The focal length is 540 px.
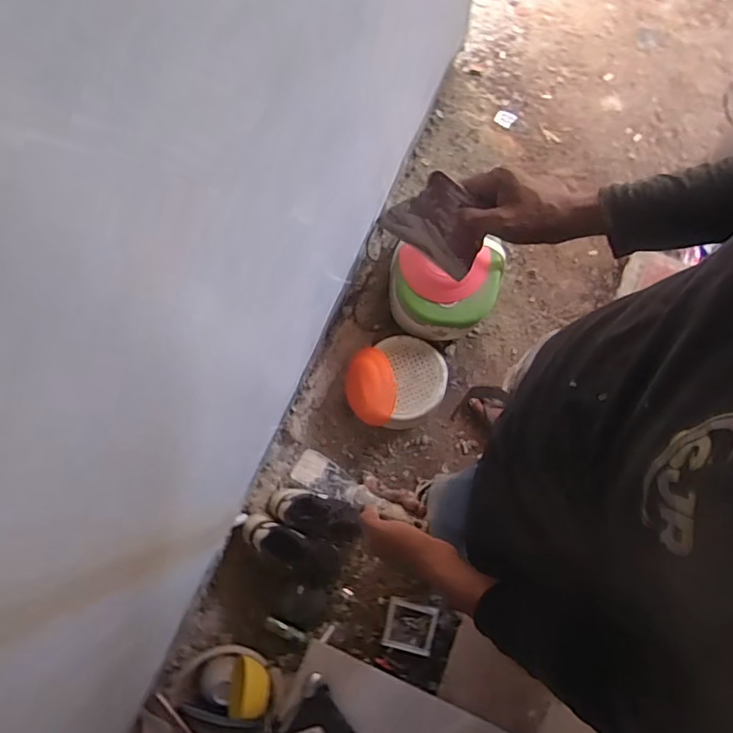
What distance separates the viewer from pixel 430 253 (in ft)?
2.010

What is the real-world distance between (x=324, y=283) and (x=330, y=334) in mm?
304

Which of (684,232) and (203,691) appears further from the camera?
(203,691)

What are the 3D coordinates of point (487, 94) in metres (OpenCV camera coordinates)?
(0.340, -0.766, 1.534)

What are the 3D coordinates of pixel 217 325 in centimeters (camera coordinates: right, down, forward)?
(-19.7, -5.5, 71.8)

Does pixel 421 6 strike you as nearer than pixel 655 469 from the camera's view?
No

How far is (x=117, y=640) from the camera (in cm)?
87.2

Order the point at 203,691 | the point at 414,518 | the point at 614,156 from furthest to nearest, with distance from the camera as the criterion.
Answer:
the point at 614,156 > the point at 203,691 > the point at 414,518

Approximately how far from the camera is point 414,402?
1369 millimetres

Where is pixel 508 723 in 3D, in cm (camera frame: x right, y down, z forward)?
(34.2, 85.8, 130.8)

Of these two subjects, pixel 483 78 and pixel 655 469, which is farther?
pixel 483 78

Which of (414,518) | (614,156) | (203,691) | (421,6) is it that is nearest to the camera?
(414,518)

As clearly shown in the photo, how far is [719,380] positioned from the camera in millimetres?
292

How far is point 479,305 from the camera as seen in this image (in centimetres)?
129.5

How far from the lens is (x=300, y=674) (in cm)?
132.2

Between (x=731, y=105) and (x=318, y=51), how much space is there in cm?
144.6

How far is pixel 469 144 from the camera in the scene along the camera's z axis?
1.511m

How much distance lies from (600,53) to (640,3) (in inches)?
7.46

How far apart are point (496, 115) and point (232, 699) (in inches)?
66.45

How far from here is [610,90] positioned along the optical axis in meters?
1.542

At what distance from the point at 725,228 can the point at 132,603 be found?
0.937m

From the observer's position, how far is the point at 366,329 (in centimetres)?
152.0

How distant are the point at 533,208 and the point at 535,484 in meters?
0.262
